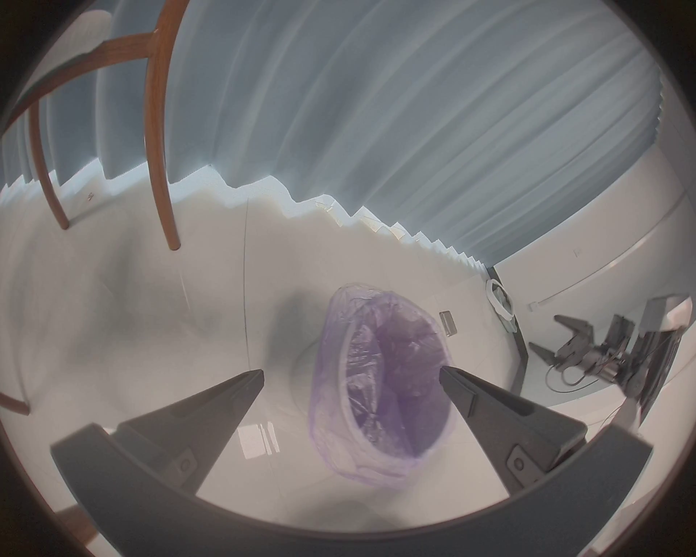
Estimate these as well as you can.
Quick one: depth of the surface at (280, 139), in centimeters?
roughly 43.5 centimeters
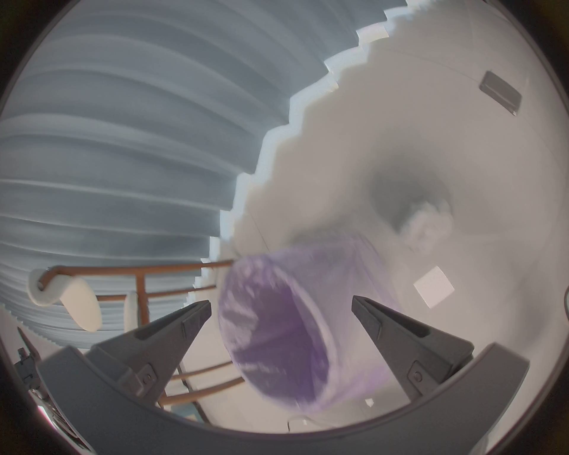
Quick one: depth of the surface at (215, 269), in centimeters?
roughly 80.9 centimeters
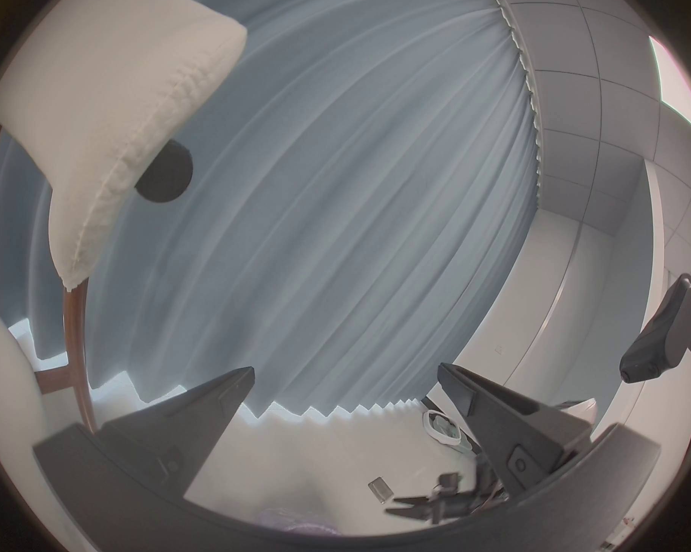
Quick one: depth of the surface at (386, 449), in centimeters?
roughly 90.8 centimeters
